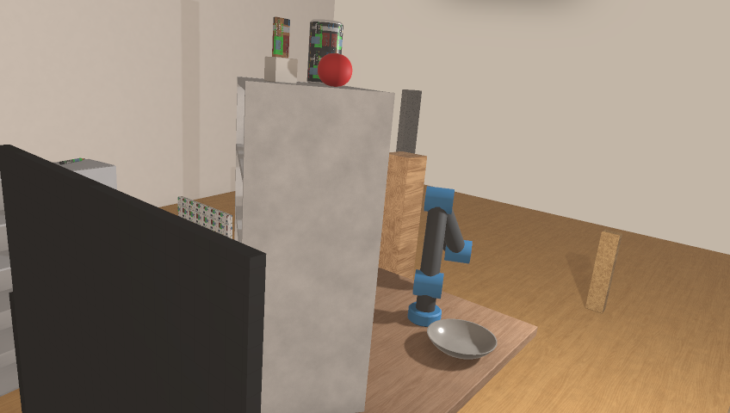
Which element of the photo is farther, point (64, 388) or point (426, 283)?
point (426, 283)

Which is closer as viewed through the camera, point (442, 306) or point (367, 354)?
point (367, 354)

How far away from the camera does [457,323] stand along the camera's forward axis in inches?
50.67

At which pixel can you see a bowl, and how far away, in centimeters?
[461, 338], 126.3 centimeters

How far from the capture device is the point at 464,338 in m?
1.26

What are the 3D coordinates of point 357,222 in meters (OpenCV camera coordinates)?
(-0.013, 0.028, 0.848)

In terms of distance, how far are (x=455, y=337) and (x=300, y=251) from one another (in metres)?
0.61

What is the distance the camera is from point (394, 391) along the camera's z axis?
3.386 ft

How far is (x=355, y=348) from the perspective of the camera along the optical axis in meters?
0.92

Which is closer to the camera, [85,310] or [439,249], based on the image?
[85,310]

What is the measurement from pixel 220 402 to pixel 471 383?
696 millimetres

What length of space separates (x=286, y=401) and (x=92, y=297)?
1.277 ft

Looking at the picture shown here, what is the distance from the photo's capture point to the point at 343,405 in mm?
943

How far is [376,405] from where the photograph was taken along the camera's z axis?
3.217 feet

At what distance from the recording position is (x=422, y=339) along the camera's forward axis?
49.25 inches

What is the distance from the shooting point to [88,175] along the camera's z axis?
1904mm

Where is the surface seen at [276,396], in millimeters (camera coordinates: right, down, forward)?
(-163, 350, 896)

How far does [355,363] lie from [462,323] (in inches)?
17.93

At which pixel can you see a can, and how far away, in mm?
(322, 45), 939 mm

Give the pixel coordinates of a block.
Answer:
(281, 70)
